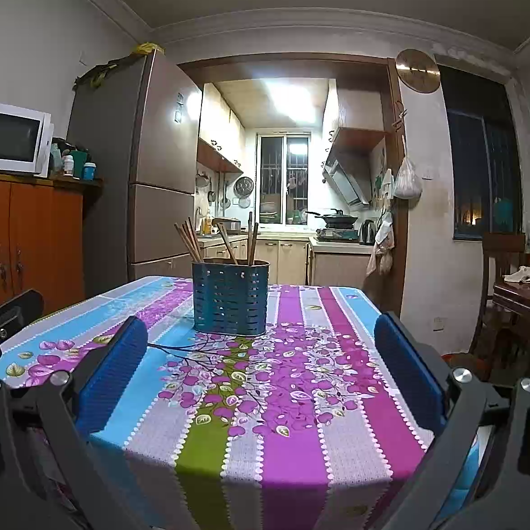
Find the depth of the tall fridge. In cm, please. Tell me briefly.
Answer:
From the viewpoint of this photo, the tall fridge is 108.6 cm away.
In this image, is the blue utensil holder narrower than 7 cm? Answer yes or no.
Answer:
no
